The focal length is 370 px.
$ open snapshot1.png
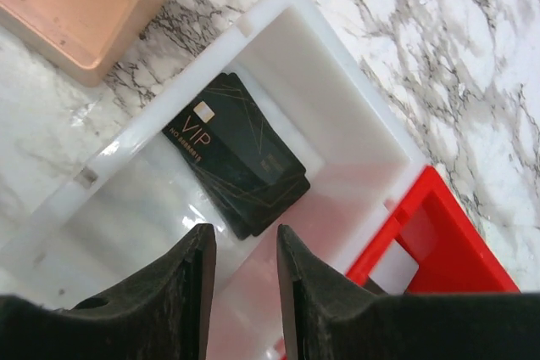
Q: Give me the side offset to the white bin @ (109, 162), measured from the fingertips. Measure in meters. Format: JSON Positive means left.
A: {"left_m": 0.051}
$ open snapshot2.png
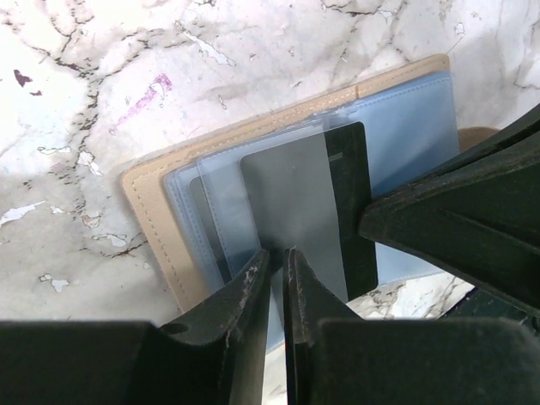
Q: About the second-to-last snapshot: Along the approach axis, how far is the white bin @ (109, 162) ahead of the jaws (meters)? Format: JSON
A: {"value_m": 0.013}
